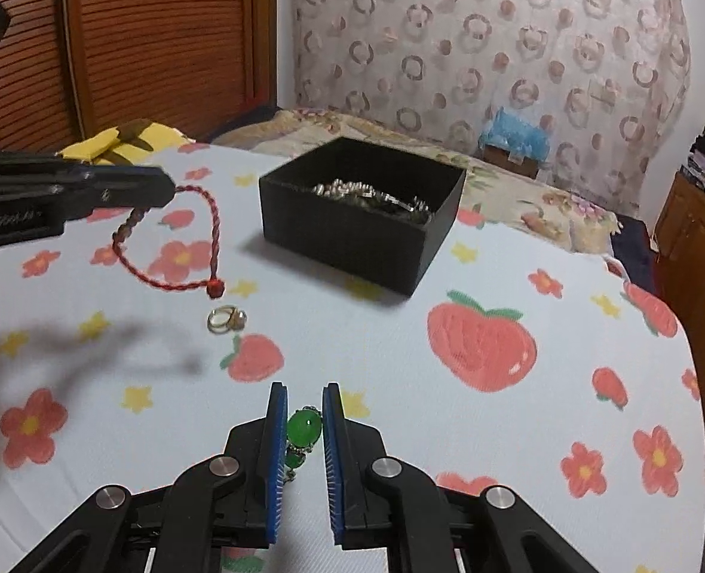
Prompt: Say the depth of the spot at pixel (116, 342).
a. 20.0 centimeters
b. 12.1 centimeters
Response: a. 20.0 centimeters

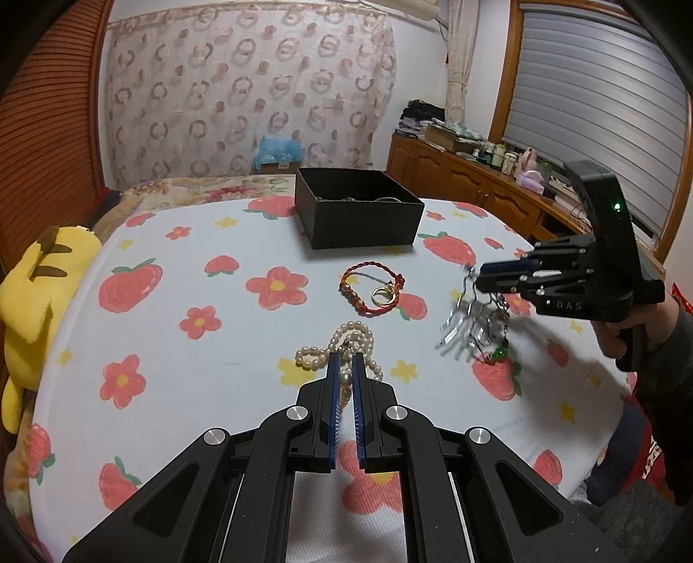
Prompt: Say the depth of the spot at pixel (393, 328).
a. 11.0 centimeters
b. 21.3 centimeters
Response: b. 21.3 centimeters

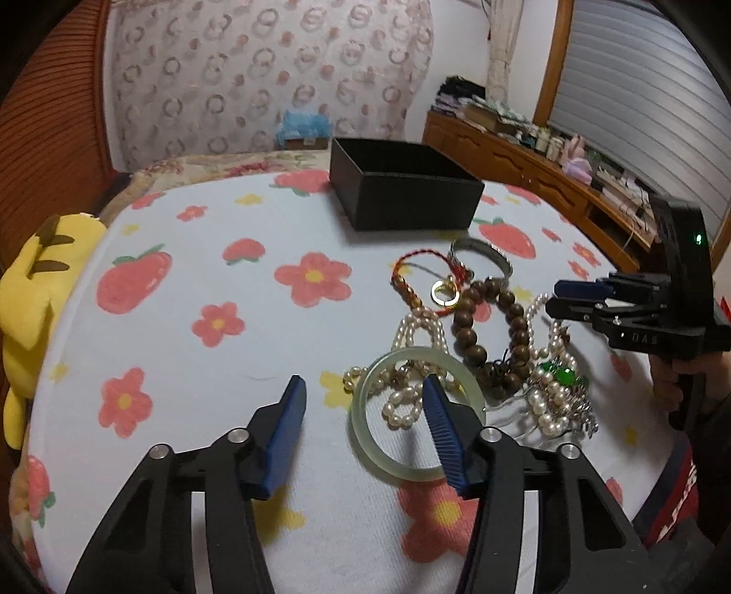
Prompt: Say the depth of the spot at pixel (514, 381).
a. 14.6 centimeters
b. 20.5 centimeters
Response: a. 14.6 centimeters

